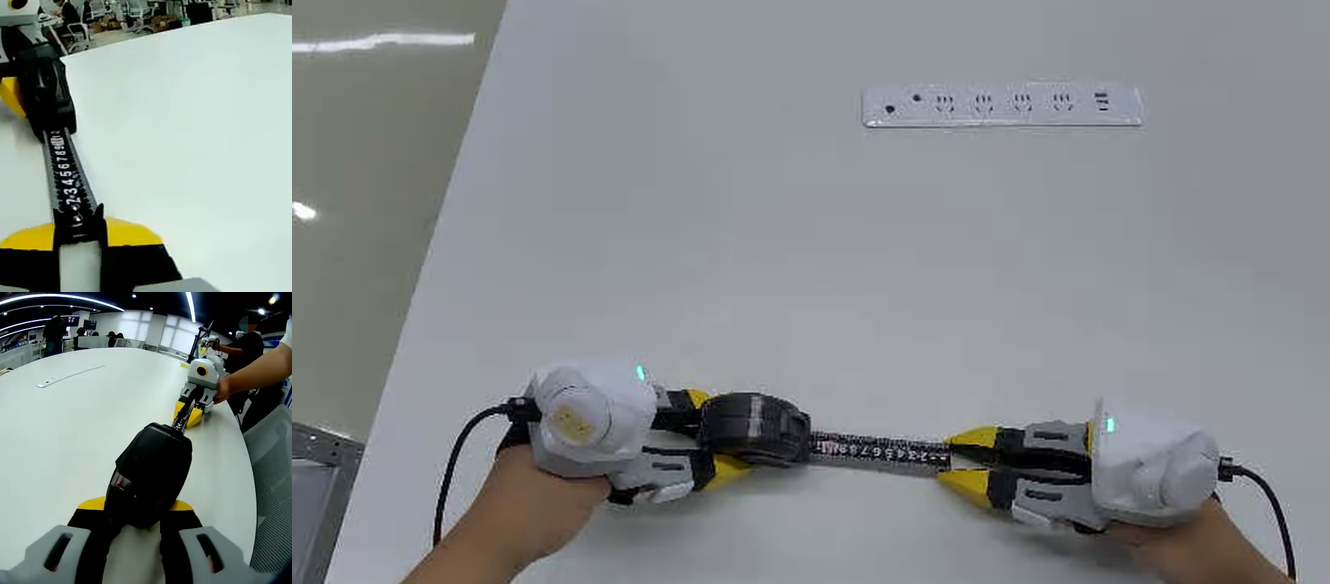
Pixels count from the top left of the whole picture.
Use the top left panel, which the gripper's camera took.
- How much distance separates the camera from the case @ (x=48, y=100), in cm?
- Approx. 20.5 cm
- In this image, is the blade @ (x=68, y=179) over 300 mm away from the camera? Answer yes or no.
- No
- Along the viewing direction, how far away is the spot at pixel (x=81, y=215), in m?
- Approx. 0.123 m
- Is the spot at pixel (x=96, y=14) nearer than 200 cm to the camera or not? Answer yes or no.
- No
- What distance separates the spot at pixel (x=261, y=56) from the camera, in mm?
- Approx. 361 mm
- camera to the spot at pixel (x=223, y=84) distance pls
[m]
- Approx. 0.285 m
